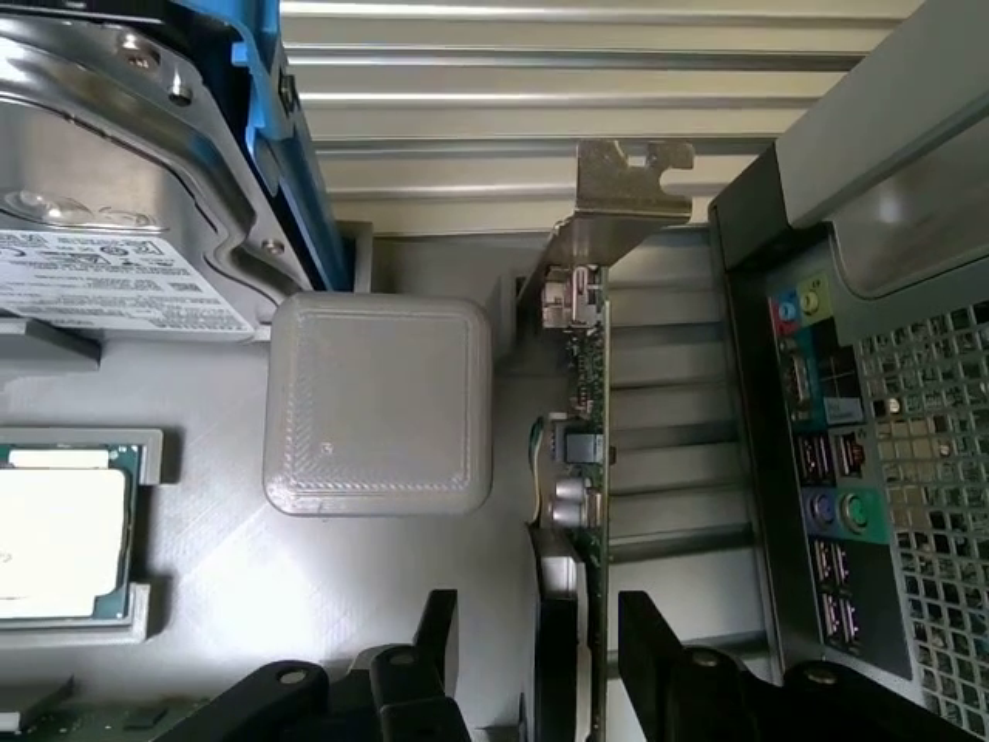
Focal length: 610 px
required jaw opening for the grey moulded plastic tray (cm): 2.7
